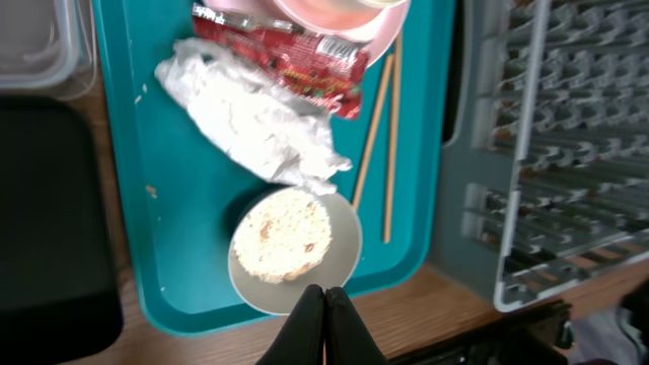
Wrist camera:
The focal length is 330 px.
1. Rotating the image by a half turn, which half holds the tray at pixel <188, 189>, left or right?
Right.
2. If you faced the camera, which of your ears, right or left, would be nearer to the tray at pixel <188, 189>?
Right.
